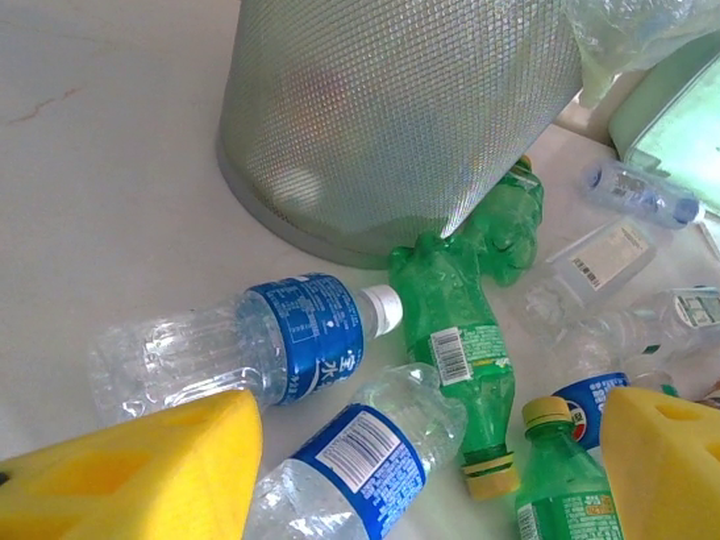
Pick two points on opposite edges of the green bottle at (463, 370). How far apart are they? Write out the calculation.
Actual span: about 16.0 cm
Edge pixels: (420, 235), (503, 494)
Span in pixels = sqrt((503 - 420)^2 + (494 - 235)^2) = 272 px
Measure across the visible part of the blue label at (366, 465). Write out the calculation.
Actual span: about 5.2 cm
Edge pixels: (328, 425), (406, 506)
Span in pixels = sqrt((406 - 328)^2 + (506 - 425)^2) = 112 px
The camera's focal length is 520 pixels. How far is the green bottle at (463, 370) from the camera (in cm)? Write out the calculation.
Distance from the camera = focal length * actual span / span in pixels = 520 * 16.0 / 272 = 30.6 cm
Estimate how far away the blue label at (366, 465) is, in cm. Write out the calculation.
Distance from the camera = focal length * actual span / span in pixels = 520 * 5.2 / 112 = 24.1 cm
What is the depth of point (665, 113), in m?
0.651
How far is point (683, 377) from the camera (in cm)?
47.7
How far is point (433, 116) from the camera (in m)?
0.275
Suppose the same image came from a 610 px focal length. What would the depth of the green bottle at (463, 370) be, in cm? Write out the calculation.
Distance from the camera = focal length * actual span / span in pixels = 610 * 16.0 / 272 = 35.9 cm
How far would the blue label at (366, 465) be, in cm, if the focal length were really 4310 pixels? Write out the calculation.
Distance from the camera = focal length * actual span / span in pixels = 4310 * 5.2 / 112 = 200.1 cm
